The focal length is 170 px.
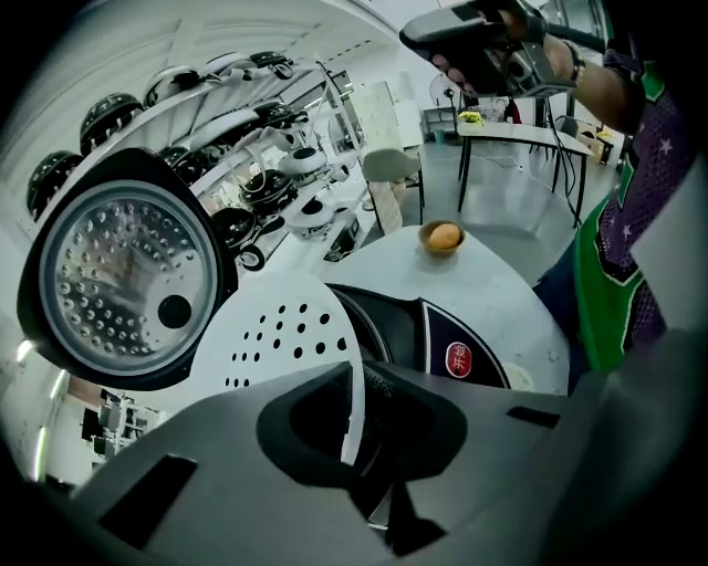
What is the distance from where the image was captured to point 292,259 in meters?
1.359

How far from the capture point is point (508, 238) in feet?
3.740

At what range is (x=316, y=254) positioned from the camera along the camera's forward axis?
126.1 centimetres

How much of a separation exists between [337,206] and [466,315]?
1528mm

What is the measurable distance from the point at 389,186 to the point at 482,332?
1.394 meters

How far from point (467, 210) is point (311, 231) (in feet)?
5.191

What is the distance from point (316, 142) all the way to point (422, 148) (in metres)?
3.207

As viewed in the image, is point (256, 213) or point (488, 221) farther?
point (488, 221)

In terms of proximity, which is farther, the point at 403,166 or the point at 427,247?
the point at 403,166

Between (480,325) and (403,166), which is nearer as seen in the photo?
(480,325)

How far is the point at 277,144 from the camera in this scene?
2.424 ft

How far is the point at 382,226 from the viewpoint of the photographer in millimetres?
1615

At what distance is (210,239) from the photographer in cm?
18.5

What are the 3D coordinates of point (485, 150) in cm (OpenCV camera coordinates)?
(233.7, -233.2, 208.6)

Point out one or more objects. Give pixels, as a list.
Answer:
- steamer tray (283, 333)

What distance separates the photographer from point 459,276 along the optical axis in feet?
1.188

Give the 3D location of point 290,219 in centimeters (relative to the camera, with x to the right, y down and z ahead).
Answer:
(-40.2, -38.3, 97.4)

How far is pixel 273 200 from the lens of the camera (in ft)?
3.098
